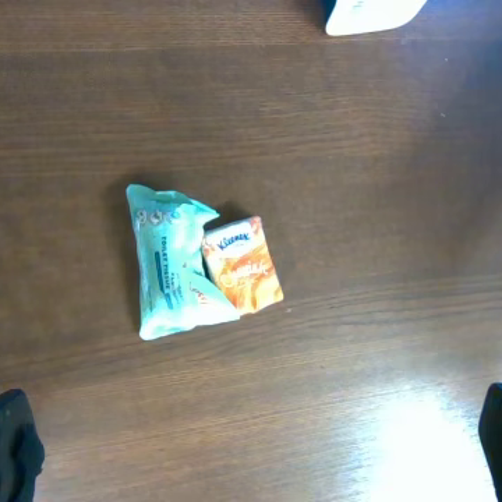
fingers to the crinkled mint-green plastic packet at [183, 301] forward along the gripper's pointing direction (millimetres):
231
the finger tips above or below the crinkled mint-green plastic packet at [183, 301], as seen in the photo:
below
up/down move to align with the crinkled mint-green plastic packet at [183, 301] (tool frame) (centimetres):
down by 11.9
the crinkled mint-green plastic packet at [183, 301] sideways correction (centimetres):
left by 6.1
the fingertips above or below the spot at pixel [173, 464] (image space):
above
